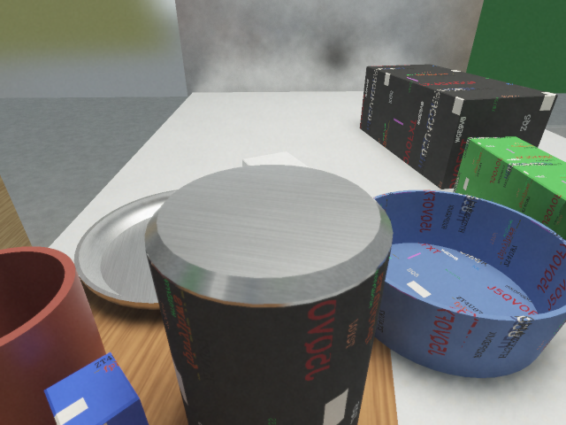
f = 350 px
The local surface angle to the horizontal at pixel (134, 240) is 0 degrees.
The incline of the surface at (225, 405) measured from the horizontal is 90 degrees.
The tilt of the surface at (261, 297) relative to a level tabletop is 45 degrees.
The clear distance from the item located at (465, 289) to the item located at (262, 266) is 30 mm.
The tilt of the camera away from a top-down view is 60 degrees.
